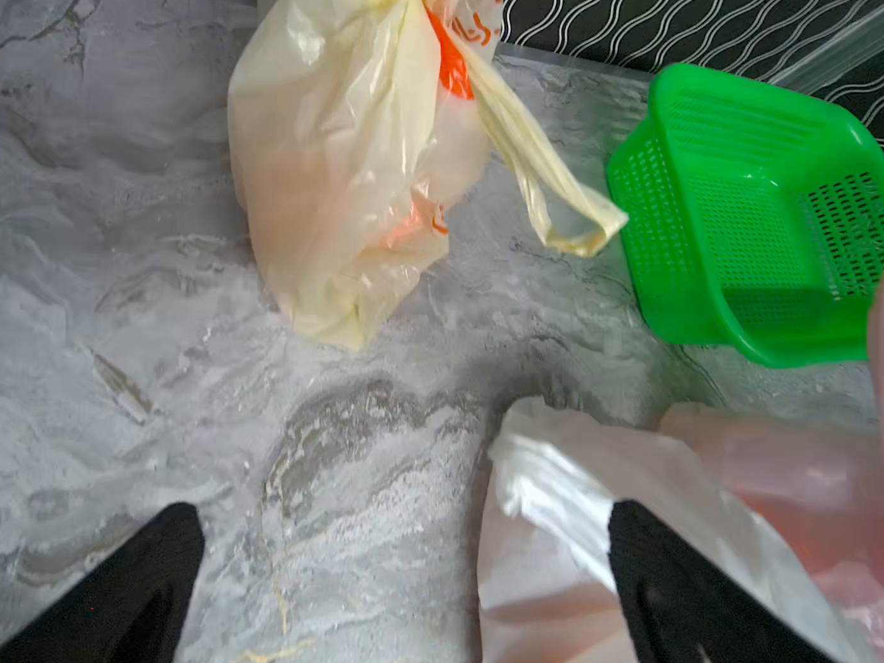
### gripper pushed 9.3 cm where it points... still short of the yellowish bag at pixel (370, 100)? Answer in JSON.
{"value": true}

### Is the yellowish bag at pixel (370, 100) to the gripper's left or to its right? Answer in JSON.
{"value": "left"}

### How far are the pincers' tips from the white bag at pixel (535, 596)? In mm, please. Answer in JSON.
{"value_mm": 204}

